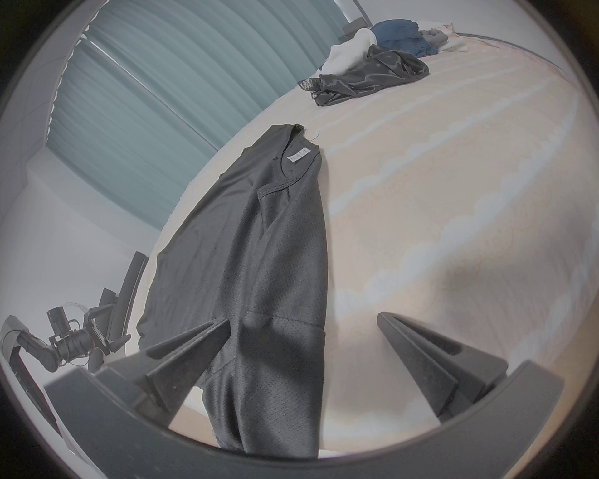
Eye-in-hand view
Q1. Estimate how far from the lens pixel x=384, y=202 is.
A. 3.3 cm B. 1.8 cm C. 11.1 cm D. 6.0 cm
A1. C. 11.1 cm

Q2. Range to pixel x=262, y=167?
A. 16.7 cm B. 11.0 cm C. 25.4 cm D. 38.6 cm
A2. C. 25.4 cm

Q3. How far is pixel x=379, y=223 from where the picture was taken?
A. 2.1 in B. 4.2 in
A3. B. 4.2 in

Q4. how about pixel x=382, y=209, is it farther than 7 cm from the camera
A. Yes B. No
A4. A. Yes

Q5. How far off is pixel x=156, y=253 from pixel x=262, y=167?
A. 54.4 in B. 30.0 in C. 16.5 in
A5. B. 30.0 in

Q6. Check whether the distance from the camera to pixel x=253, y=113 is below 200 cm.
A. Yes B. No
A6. A. Yes

